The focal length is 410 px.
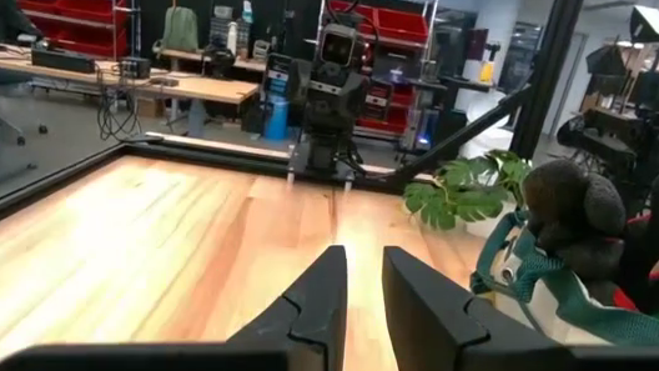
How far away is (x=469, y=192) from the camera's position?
1.954ft

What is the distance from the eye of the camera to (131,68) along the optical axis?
2.084 m

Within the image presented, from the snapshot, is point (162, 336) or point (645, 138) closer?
point (162, 336)

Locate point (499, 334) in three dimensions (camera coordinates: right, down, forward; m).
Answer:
(0.026, 0.023, 0.061)

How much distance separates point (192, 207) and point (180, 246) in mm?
115

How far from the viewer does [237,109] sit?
2143 mm

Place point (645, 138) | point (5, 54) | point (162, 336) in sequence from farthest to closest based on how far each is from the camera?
point (5, 54) > point (645, 138) > point (162, 336)

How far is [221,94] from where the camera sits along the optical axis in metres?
2.132

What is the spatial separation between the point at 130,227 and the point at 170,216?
0.057 m

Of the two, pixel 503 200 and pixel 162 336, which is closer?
pixel 162 336

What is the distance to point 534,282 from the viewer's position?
0.727 ft

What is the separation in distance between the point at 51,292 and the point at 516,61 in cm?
484.6

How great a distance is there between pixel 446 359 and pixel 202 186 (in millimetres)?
640

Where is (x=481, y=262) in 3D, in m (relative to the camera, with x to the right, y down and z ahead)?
(0.114, 0.058, 0.301)

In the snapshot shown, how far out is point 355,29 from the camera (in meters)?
0.578

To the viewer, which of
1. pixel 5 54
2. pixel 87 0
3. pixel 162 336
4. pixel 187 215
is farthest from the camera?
pixel 87 0

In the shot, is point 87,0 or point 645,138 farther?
point 87,0

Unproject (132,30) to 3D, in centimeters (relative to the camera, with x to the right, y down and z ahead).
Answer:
(-224.5, -176.6, 463.2)

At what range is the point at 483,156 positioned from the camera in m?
0.643

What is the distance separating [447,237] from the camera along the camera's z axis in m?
0.611

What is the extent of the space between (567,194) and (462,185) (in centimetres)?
39.3

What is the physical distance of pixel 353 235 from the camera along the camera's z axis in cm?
57.0

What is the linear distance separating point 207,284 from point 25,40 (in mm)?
3412
